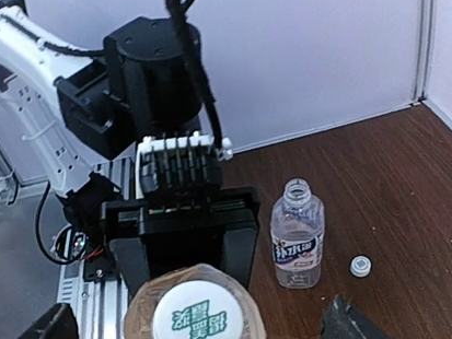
Operator: After flipping this image so top swaps with bottom, is the bottle at 297,226 on the right or left?
Robot: right
Operator: If a robot cleared objects in order of distance from the camera, nearest first, would the white cap at 197,317 be cleared before the bottle at 297,226?
Robot: yes
Operator: To increase the gap between the white cap at 197,317 and the bottle at 297,226 by moving only the white cap at 197,317, do I sweep it left or right in the image?
Robot: left
Operator: Which would a tape measure from the camera show a smaller reading for, the white cap at 197,317 or the bottle at 297,226?
Robot: the white cap
